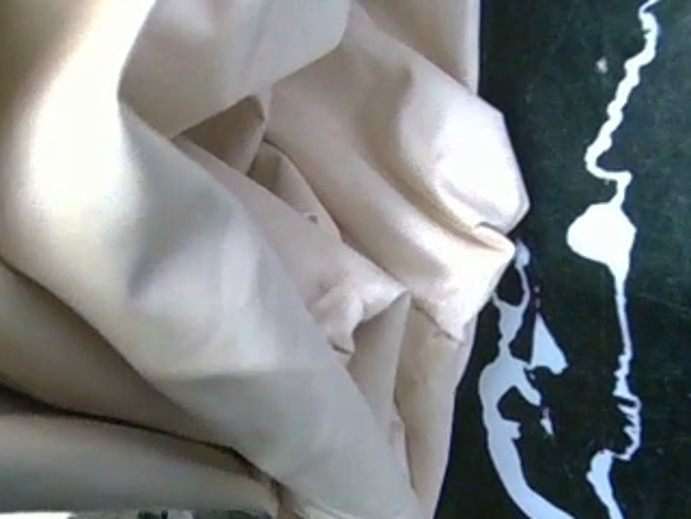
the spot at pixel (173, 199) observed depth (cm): 7.4
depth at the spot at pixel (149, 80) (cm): 7.6
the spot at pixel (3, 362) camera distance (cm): 7.5
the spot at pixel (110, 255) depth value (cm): 7.2
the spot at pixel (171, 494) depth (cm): 8.7
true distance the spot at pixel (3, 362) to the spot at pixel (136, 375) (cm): 1.2
